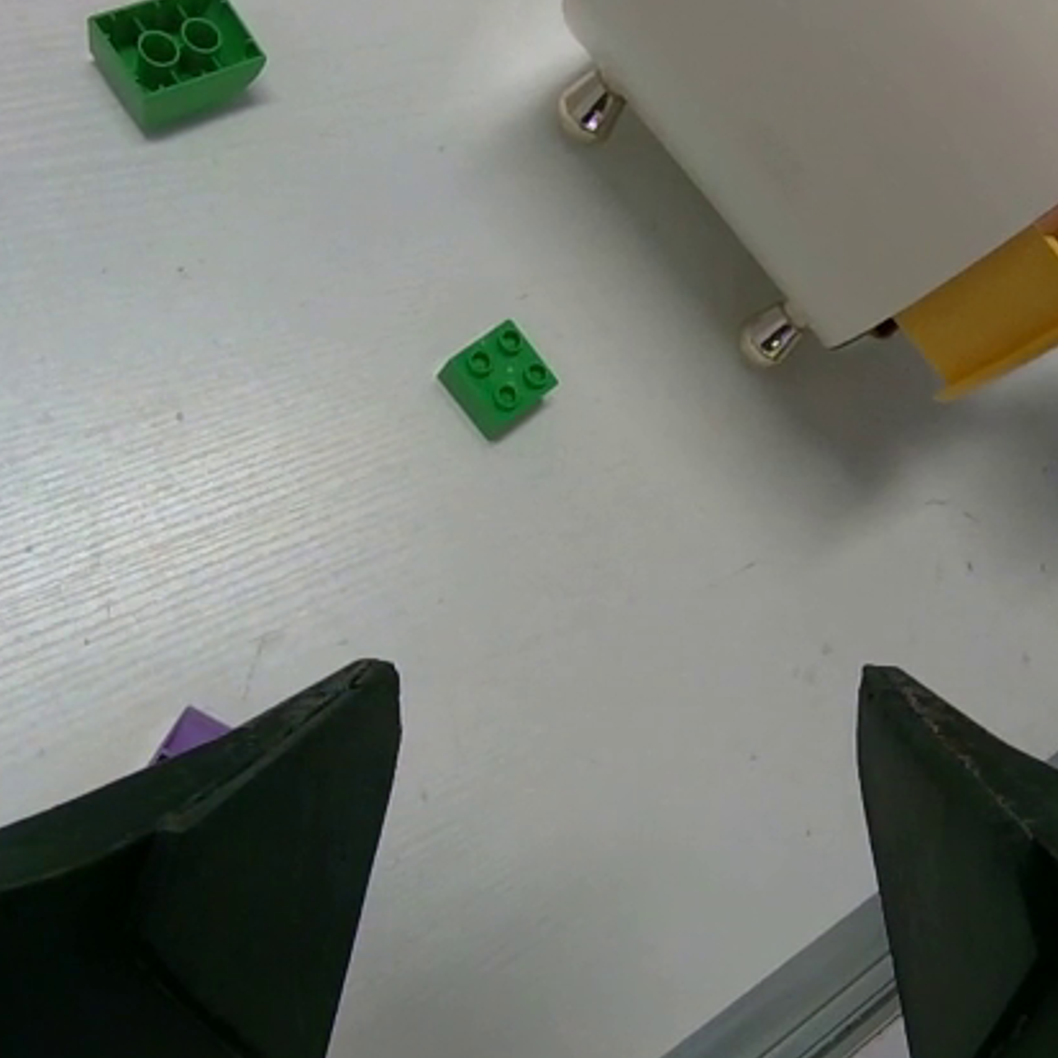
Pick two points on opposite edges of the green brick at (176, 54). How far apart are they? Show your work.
Actual size ≈ 5.1 cm
Edge pixels: (109, 78), (246, 30)
Apparent size = √((246 − 109)² + (78 − 30)²) = 145 px
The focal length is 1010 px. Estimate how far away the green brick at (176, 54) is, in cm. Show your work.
Distance = focal length × actual size / apparent size = 1010 × 5.1 / 145 = 35.5 cm
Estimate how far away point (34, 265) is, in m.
0.335
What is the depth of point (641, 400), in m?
0.433
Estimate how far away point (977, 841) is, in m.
0.092
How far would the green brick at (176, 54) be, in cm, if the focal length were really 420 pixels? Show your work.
Distance = focal length × actual size / apparent size = 420 × 5.1 / 145 = 14.8 cm
